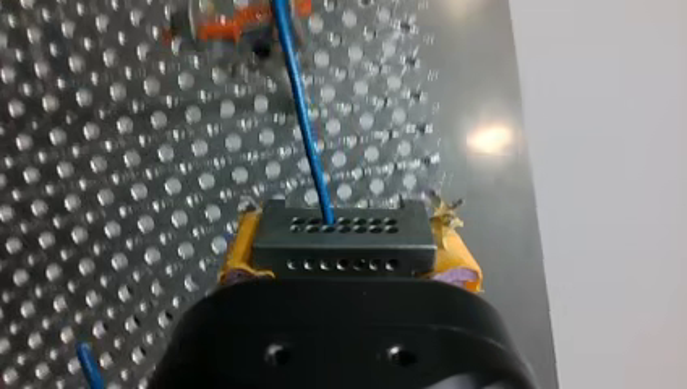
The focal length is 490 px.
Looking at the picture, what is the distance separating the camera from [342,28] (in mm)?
311

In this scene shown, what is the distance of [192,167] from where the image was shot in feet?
0.97

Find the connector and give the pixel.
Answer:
(341, 227)

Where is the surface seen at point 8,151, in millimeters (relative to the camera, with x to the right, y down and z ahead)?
(-201, -34, 292)

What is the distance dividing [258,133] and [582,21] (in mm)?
229

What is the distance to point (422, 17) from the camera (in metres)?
0.31

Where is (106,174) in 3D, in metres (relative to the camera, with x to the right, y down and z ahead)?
(-0.144, -0.020, 0.294)

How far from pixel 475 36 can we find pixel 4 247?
12.56 inches

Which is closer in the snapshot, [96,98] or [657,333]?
[96,98]

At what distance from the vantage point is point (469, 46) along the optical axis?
1.025 feet

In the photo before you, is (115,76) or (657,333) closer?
(115,76)

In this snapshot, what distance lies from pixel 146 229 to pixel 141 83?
0.286 feet

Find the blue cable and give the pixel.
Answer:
[303,122]

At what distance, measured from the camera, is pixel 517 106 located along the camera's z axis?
31.8cm

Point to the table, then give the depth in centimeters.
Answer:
(122, 201), 29.6 centimeters

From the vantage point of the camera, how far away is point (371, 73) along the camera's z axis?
31.3cm

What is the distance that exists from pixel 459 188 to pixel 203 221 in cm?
16.5

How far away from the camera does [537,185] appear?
337 mm

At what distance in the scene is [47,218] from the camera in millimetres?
295
